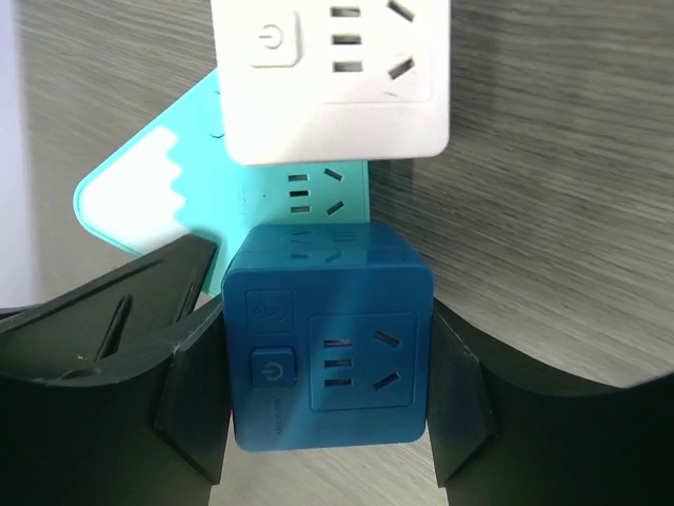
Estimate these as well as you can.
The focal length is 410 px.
Compute the depth of the blue cube adapter near [329, 353] in camera coordinates. Use mm. Digits only. 117
How far is point [154, 61] beyond point [245, 311] as seen from the camera? Use mm. Digits only. 144
camera to point [425, 24] longer than camera to point [493, 209]? (yes/no) No.
Next: point [518, 438] or point [17, 352], which is closer to the camera? point [518, 438]
